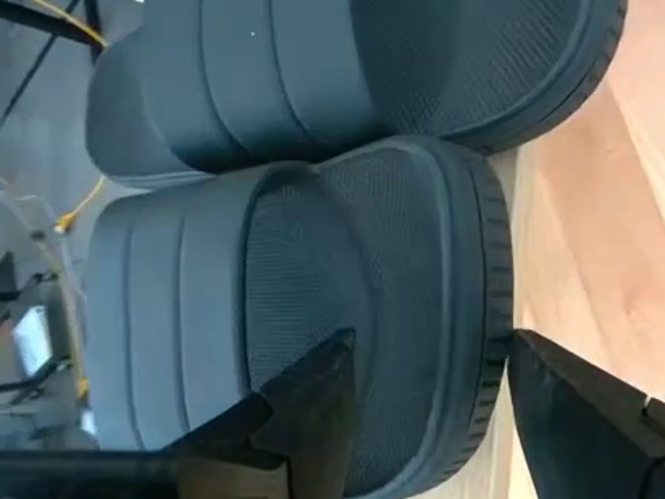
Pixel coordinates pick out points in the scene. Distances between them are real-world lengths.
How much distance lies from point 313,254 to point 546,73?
0.232ft

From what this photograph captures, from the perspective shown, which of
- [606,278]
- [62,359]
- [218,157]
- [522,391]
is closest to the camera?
[522,391]

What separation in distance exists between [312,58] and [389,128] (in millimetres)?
26

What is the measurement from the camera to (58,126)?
3.124 metres

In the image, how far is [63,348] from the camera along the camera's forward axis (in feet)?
9.557

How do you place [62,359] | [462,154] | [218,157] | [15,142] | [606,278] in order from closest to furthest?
[462,154] → [218,157] → [606,278] → [62,359] → [15,142]

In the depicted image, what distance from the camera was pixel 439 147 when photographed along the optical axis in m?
0.123

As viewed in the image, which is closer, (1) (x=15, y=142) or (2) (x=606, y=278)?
(2) (x=606, y=278)

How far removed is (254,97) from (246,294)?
52 mm

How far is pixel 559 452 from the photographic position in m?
0.076

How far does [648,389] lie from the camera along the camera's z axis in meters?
0.240

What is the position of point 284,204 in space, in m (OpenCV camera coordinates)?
(-0.012, -0.012, 0.139)

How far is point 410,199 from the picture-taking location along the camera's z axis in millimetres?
124

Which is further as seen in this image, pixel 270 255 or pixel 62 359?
pixel 62 359

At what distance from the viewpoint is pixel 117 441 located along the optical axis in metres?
0.173

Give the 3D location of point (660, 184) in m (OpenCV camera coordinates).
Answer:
(0.162, -0.032, 0.241)

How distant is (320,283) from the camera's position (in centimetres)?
13.6

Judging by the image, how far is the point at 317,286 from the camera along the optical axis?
0.136 meters

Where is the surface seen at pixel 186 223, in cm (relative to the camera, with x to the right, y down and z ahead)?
(-4.1, -0.7, 15.2)

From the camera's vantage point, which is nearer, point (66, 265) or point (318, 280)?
point (318, 280)

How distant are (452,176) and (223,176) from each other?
70 millimetres

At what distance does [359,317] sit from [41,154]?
11.996 feet
